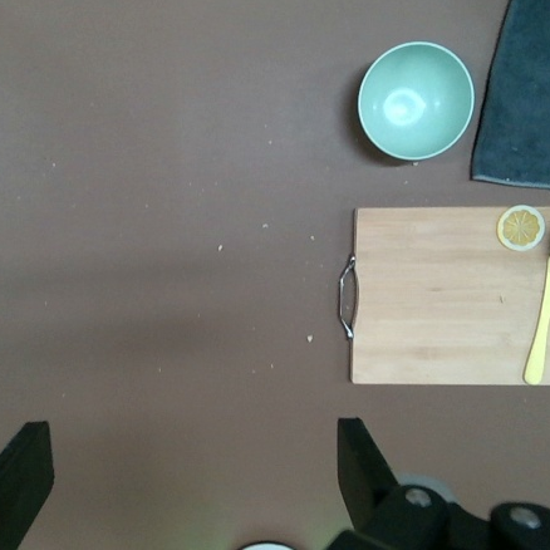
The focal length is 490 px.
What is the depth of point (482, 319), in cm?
63.3
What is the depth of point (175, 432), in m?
0.690
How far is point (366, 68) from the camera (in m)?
0.610
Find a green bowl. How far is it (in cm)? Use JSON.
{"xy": [416, 92], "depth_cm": 59.6}
